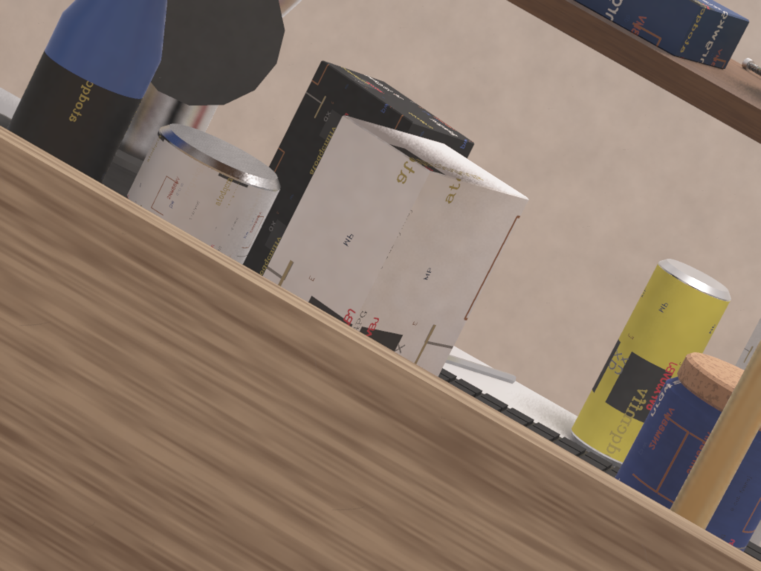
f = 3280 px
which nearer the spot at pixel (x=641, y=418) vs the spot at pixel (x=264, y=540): spot at pixel (x=264, y=540)
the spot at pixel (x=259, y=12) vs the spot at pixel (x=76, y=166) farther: spot at pixel (x=259, y=12)
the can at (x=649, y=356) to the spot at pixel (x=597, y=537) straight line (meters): 0.83
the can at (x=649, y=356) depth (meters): 2.12
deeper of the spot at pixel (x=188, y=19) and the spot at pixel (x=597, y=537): spot at pixel (x=188, y=19)
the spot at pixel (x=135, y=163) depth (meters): 2.14
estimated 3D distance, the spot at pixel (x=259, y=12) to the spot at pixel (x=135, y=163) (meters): 0.13
